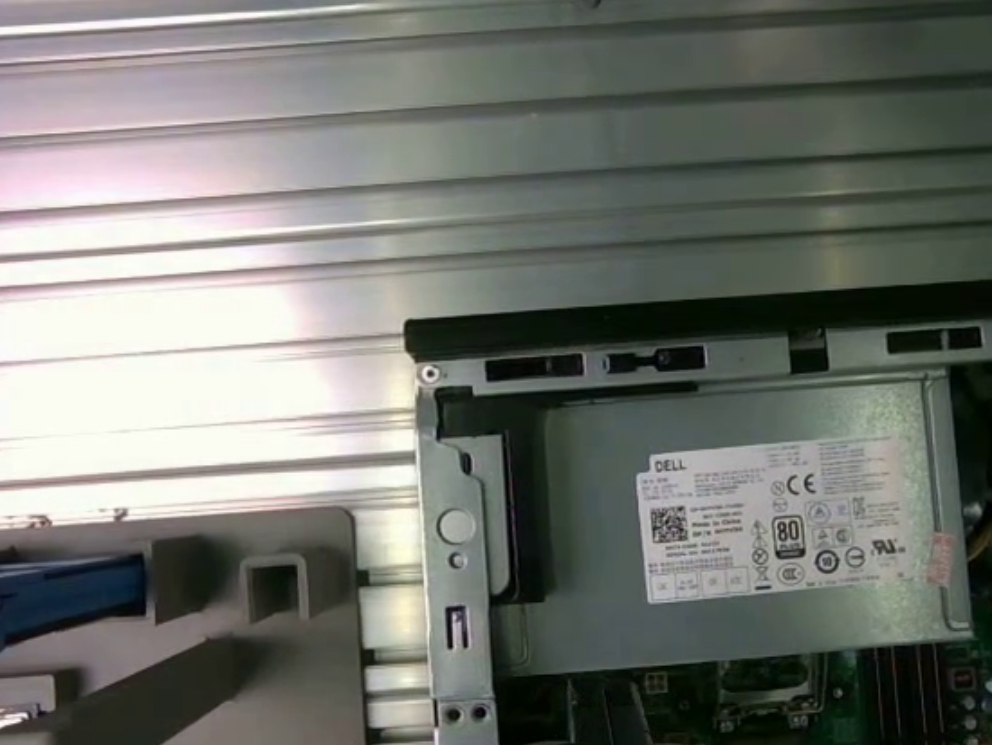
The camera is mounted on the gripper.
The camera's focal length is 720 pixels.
The real width of the white rectangular paper sticker at column 803, row 515 is roughly 4.2 centimetres.
The real-world length of the white rectangular paper sticker at column 803, row 515 comes to approximately 7.7 centimetres.
